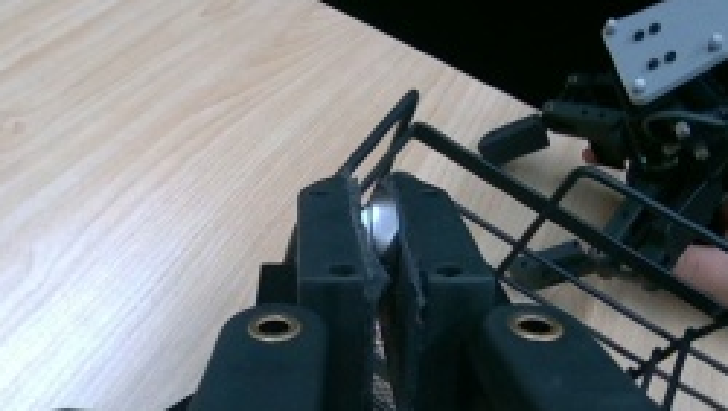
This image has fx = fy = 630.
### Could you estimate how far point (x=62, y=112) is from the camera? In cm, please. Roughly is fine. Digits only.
34

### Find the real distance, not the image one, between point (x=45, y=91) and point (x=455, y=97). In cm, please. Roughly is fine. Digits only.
26

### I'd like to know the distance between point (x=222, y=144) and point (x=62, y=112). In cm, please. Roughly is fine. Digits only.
9

